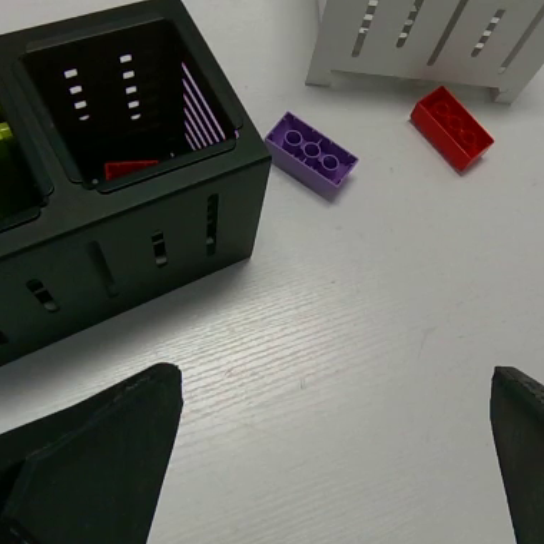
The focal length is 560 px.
Prompt: will need to grip the red lego @ (457, 136), how wide is it
Use centimeters. Number only.
Response: 3.9

Prompt: What's the end-to-end length of the red lego @ (457, 136), in centimeters? Number only.
Response: 6.4

Prompt: If you measured straight from the black container @ (85, 245) to the red lego @ (457, 136) with a ruler, what would you get, in centimeters? Number only.
Response: 30.9

Prompt: Of the red lego @ (457, 136) and the black container, which has the smaller depth?
Response: black container

